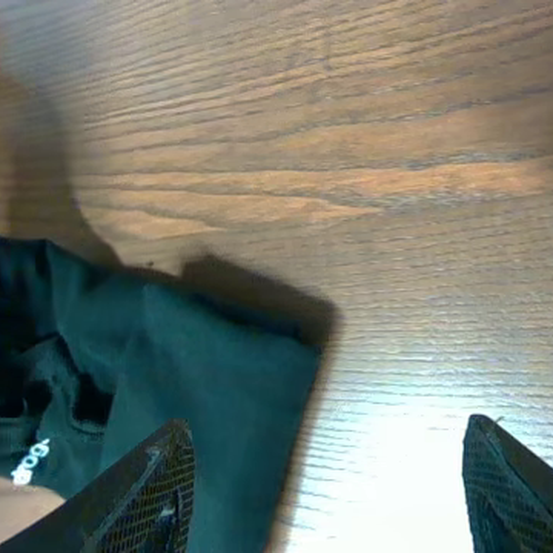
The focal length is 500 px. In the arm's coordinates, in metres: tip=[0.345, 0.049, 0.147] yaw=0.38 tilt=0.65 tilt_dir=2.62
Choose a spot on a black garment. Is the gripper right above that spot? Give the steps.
Black garment: at (14, 347)
Where the gripper would land: (468, 370)
Error right in the picture ~ -0.268 m
Error up in the picture ~ 0.003 m
Picture right, in the arm's axes = (cos(yaw), sin(yaw)) = (cos(0.38), sin(0.38)) = (0.929, 0.371)
Picture up, in the arm's axes = (-sin(yaw), cos(yaw)) = (-0.371, 0.929)
Move = error right * picture right + error up * picture up = -0.268 * (0.929, 0.371) + 0.003 * (-0.371, 0.929) = (-0.250, -0.097) m
Target = tip + move = (0.345, 0.049) + (-0.250, -0.097) = (0.095, -0.048) m
Distance to move = sqrt((-0.250)**2 + (-0.097)**2) = 0.268 m
Lined up (within 0.02 m)? 0.268 >= 0.02, so no
